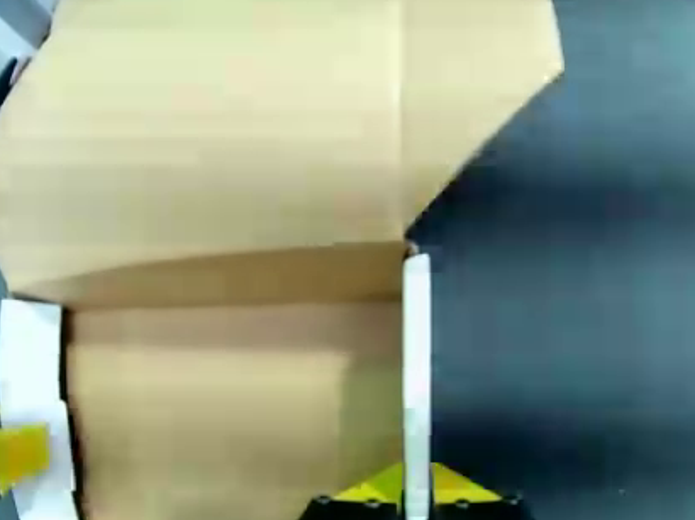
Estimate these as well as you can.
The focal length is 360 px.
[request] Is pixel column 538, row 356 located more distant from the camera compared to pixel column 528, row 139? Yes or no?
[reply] no
